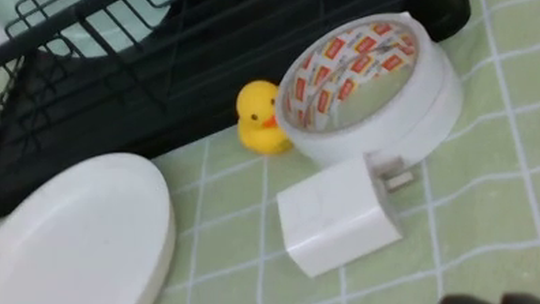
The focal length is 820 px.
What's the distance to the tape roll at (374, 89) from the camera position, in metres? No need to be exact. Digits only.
0.48
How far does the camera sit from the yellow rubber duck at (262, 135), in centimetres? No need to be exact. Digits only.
50
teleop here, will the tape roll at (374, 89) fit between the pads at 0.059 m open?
no
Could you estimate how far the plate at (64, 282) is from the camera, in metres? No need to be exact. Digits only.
0.55
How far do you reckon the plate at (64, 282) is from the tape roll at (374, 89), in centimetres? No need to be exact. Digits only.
24
